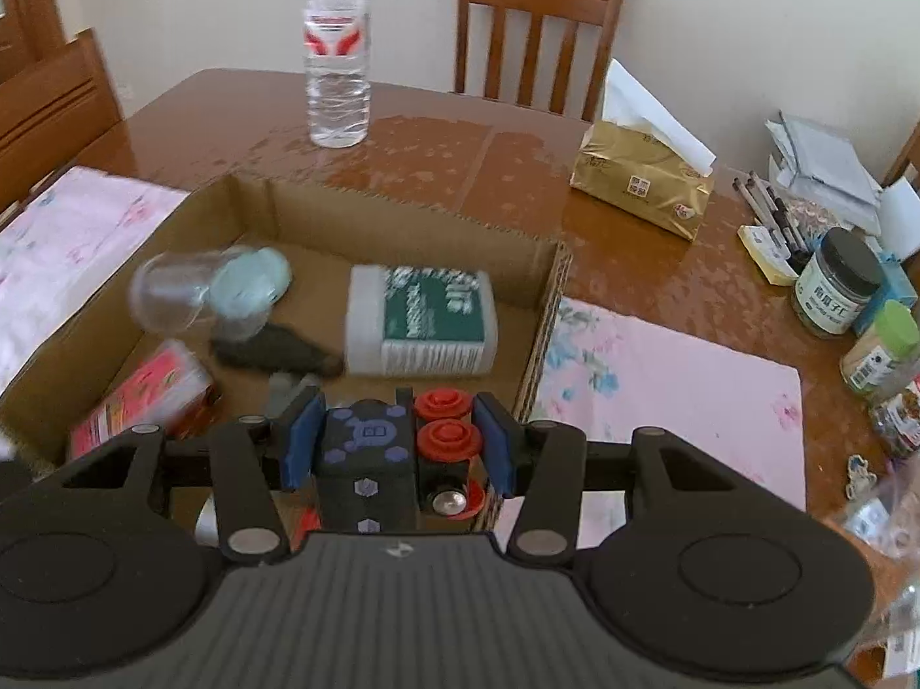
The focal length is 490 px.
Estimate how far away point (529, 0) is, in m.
0.93
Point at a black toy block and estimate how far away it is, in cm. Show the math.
Pixel: (367, 464)
Opposite edges: (314, 469), (416, 463)
Apparent span = √((416 − 314)² + (469 − 463)²) = 102 px
Real span ≈ 2.5 cm
Distance = focal length × real span / apparent span = 490 × 2.5 / 102 = 12.0 cm
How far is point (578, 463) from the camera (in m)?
0.08
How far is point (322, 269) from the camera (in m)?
0.35
